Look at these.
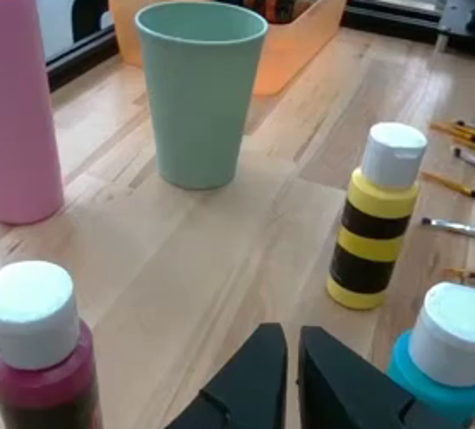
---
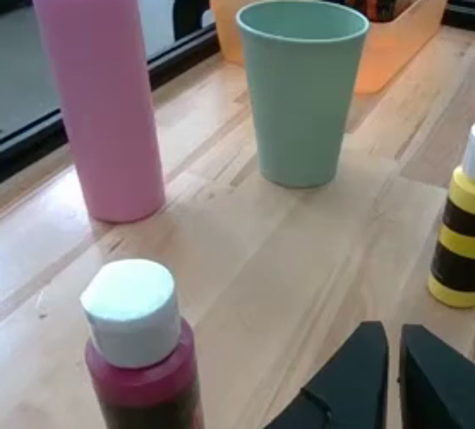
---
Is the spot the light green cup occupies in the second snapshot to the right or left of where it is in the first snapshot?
right
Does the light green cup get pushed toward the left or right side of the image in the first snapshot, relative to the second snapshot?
left
